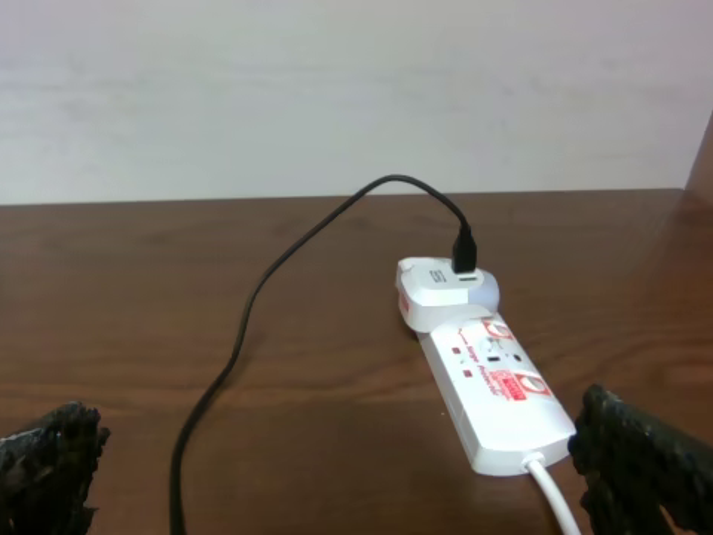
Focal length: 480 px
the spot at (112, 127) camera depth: 21.3 inches.
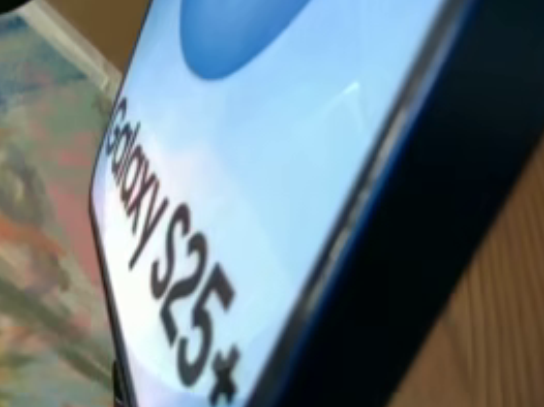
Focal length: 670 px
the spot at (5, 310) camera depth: 42.8 inches.
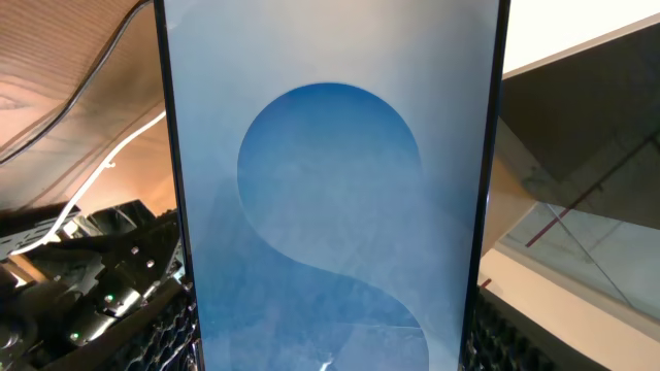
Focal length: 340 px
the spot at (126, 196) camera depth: 30.9 inches.
